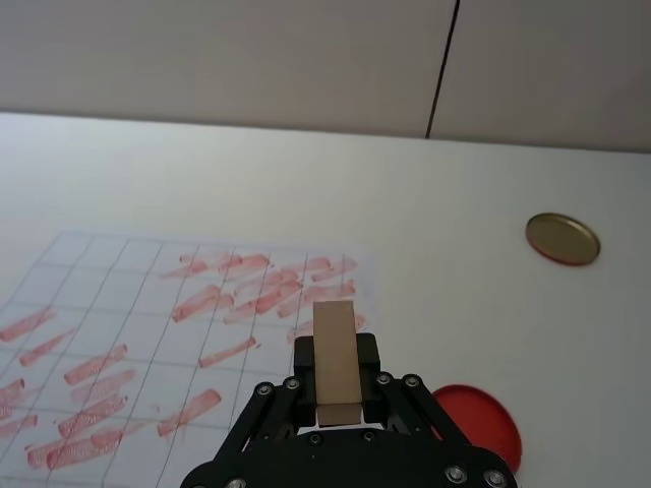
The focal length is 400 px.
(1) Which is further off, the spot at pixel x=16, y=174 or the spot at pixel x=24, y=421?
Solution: spot at pixel x=16, y=174
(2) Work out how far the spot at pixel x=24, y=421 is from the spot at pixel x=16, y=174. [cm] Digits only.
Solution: 28.1
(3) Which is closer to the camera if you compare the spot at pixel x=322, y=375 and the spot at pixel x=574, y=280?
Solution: spot at pixel x=322, y=375
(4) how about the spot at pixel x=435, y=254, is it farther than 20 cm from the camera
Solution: Yes.
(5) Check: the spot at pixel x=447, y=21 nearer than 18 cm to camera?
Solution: No.
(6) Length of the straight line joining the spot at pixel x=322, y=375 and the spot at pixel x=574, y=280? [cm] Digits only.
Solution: 30.1
